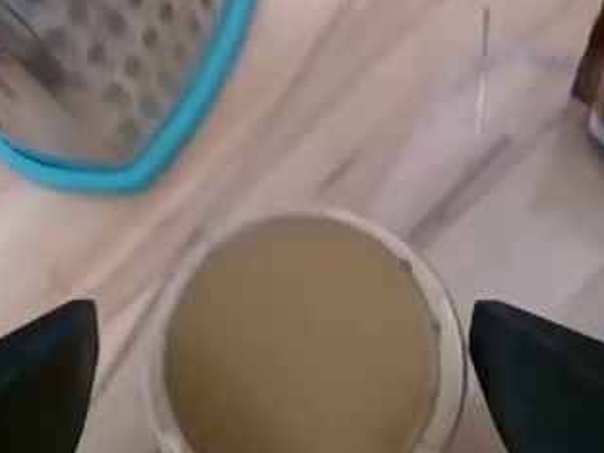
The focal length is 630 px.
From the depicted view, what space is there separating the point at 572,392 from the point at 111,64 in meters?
0.192

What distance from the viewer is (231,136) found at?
265mm

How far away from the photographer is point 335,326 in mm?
113

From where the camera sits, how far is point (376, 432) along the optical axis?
10.7 cm

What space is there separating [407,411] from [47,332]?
6.0 cm

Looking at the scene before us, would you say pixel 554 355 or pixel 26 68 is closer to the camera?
pixel 554 355

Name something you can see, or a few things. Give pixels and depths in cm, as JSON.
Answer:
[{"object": "tan-lidded jar", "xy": [306, 362], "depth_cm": 11.2}]

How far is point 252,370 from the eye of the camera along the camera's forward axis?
0.113 meters

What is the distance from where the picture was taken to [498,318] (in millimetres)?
101

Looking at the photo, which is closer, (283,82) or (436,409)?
(436,409)

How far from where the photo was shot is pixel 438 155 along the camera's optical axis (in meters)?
0.242

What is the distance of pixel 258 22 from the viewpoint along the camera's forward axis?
0.920 ft

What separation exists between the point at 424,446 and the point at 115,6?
0.180 metres

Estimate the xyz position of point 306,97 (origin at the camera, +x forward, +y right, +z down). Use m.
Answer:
(0.263, 0.001, -0.053)

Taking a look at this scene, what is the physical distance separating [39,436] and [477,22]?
23.2 centimetres

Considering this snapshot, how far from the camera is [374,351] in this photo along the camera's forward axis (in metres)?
0.111

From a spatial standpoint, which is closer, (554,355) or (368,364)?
(554,355)

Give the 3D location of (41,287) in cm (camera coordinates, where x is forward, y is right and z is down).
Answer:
(26.1, -11.3, 2.7)
